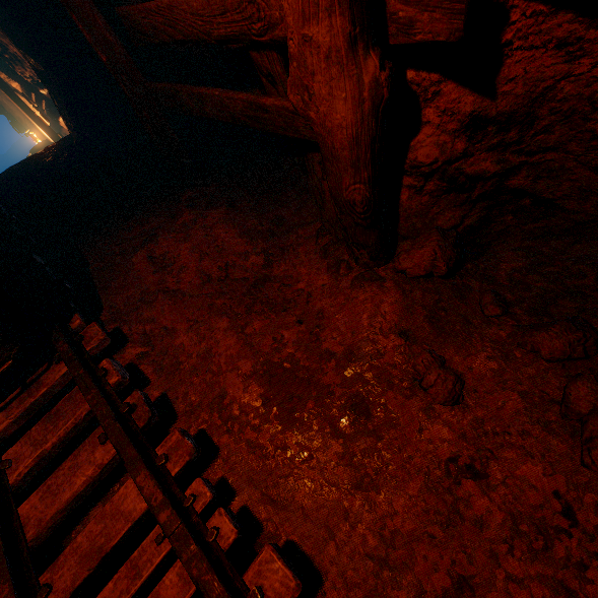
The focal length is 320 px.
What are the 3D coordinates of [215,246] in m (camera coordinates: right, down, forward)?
(-0.75, -0.48, 2.93)

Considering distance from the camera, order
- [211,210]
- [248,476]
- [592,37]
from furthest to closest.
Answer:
1. [211,210]
2. [248,476]
3. [592,37]

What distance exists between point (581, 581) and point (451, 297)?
129 cm

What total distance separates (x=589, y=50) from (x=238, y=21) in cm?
160

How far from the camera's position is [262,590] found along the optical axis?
1307 mm

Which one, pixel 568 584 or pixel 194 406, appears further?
pixel 194 406

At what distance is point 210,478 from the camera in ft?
6.15

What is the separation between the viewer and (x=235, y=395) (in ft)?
6.84

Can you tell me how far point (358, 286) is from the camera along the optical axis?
6.93ft

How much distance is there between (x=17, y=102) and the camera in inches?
330

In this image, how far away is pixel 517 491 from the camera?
1412 millimetres

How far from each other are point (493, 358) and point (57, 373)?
2.78 meters

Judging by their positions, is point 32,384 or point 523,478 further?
point 32,384

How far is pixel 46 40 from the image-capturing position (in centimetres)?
470

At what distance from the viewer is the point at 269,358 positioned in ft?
6.88

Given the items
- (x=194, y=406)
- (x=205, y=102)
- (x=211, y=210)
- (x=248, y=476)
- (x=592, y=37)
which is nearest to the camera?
(x=592, y=37)

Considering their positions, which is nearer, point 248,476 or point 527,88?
point 527,88

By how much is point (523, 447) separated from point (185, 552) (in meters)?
1.55

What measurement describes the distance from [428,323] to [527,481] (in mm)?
834

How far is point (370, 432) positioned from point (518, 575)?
2.47 feet

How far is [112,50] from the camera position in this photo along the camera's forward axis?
2.69 meters

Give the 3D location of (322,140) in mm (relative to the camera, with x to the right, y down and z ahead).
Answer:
(110, -743, 1507)

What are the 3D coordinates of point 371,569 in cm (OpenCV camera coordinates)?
(32, 118, 145)
